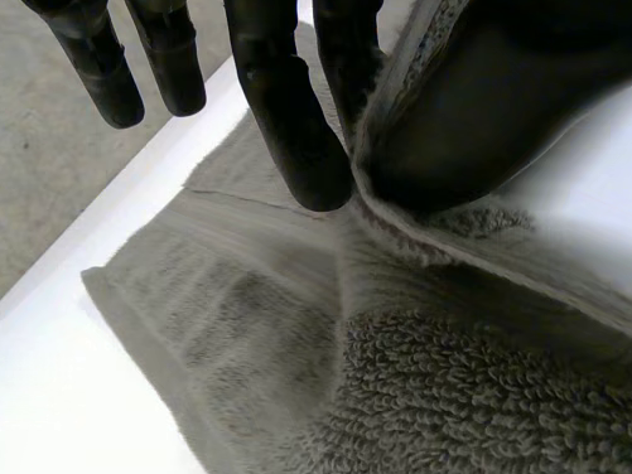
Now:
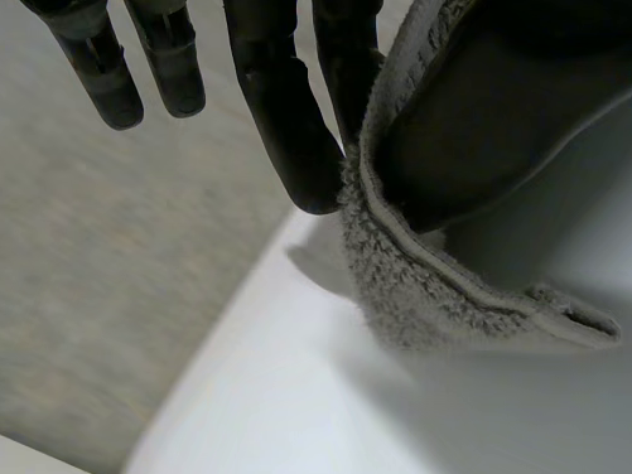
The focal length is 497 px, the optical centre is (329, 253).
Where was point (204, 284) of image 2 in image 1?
[12, 235]
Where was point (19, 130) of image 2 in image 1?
out of view
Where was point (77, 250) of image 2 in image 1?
out of view
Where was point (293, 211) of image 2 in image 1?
[116, 176]
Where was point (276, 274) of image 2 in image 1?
[82, 236]
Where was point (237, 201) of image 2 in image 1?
[57, 158]
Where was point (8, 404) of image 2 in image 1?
out of view
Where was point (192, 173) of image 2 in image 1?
[9, 123]
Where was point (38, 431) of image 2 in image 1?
out of view
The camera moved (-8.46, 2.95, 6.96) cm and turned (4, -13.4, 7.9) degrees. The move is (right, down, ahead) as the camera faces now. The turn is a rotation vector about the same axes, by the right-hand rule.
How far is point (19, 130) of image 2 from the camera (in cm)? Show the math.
In image 1: out of view, so can't triangulate
Depth by eye ~ 53.7 cm
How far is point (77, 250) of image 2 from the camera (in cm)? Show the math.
In image 1: out of view, so can't triangulate
Depth by eye ~ 56.9 cm
